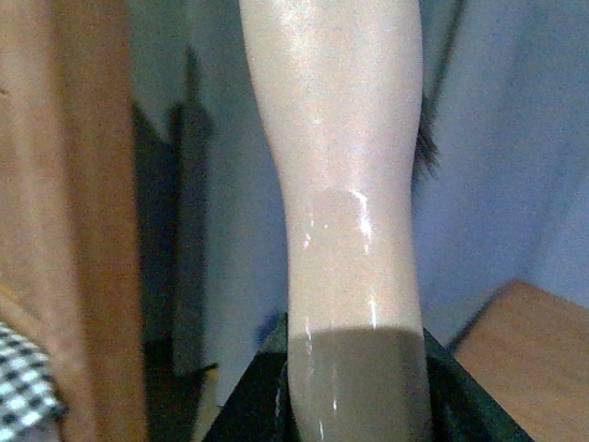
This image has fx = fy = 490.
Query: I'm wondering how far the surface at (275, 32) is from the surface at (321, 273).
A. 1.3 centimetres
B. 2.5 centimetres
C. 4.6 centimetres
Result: C
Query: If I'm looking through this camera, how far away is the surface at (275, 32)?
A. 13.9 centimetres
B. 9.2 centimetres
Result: B
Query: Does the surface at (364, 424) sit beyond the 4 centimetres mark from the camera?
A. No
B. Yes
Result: B
